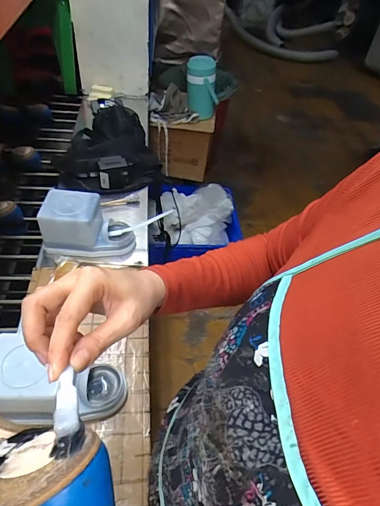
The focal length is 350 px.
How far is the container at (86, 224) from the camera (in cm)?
76.6
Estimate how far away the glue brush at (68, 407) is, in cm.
21.5
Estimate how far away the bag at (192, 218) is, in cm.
162.6
